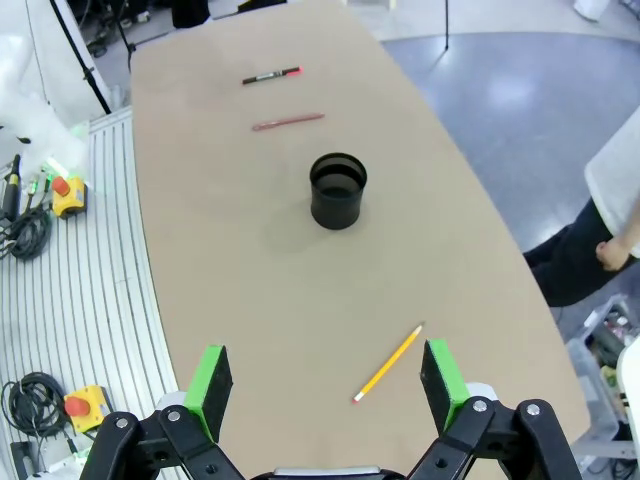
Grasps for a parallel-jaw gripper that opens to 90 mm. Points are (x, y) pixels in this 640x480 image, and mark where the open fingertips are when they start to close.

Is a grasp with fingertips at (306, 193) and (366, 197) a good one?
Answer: Yes

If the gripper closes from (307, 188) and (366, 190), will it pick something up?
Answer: Yes

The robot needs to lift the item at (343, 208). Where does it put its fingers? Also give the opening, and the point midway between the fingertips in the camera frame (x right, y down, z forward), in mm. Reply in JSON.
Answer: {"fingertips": [[307, 186], [366, 192]], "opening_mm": 90, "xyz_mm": [26, -91, 551]}

